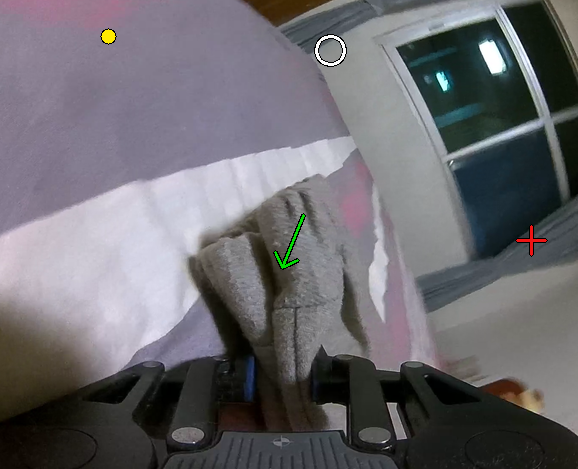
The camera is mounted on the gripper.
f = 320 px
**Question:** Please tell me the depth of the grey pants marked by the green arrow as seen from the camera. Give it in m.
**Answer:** Approx. 0.13 m

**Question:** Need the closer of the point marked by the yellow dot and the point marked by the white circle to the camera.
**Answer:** The point marked by the yellow dot

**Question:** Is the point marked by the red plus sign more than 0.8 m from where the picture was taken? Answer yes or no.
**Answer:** Yes

